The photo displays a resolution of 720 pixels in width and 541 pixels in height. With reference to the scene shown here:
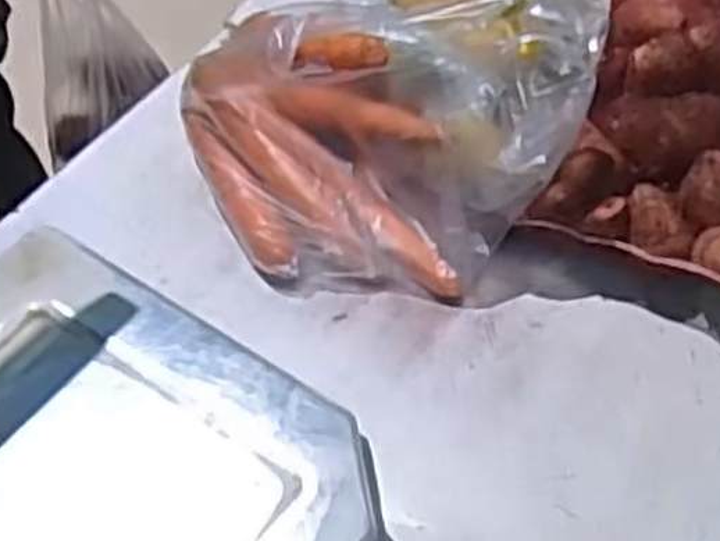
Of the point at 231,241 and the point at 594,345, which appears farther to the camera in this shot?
the point at 231,241

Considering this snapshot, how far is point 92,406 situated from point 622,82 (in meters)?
0.451

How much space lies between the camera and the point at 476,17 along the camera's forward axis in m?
0.759

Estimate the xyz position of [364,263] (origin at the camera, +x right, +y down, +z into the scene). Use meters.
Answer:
(0.004, -0.005, 0.803)

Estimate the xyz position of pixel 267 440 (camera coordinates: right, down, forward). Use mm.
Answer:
(-51, 94, 582)

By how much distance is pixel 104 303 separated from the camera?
62.7cm

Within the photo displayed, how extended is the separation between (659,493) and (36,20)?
38.73 inches

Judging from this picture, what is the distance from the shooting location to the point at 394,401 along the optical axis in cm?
75.4

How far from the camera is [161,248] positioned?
2.790ft

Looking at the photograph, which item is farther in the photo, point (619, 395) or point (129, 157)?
point (129, 157)

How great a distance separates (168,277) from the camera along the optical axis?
826 millimetres

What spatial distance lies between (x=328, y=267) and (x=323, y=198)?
0.176 ft

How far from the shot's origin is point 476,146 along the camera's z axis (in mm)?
766

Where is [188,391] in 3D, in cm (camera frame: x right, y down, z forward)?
(-9.7, 6.9, 59.8)

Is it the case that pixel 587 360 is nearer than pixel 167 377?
No

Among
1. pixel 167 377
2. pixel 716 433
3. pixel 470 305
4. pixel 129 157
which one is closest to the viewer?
pixel 167 377

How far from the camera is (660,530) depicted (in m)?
0.694

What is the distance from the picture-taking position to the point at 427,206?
0.813 m

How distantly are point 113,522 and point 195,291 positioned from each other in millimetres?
287

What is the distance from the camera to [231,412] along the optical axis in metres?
0.591

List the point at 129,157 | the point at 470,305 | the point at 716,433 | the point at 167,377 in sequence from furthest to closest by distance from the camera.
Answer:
1. the point at 129,157
2. the point at 470,305
3. the point at 716,433
4. the point at 167,377

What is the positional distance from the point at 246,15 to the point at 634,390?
1.632 ft

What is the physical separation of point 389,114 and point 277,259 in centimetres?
14.0
